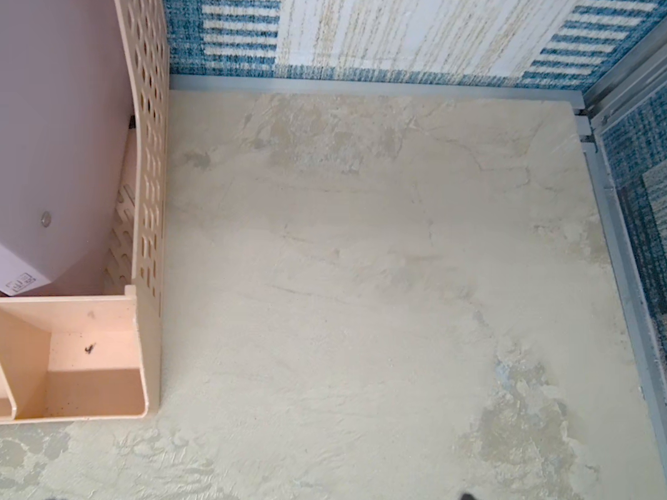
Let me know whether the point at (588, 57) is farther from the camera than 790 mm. no
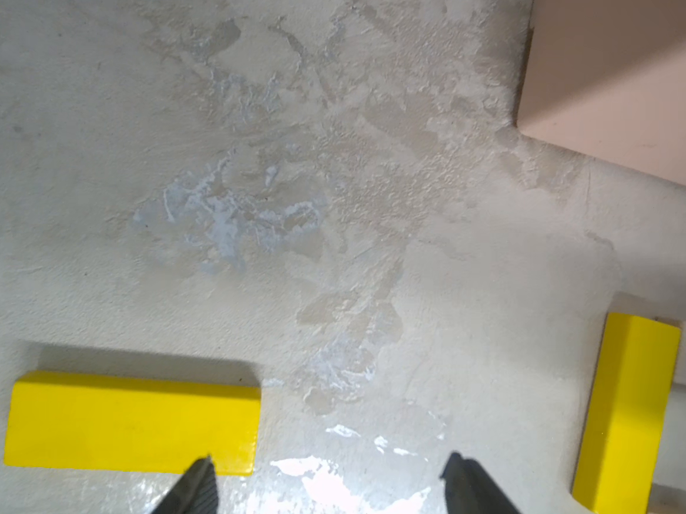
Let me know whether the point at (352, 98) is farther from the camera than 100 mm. yes
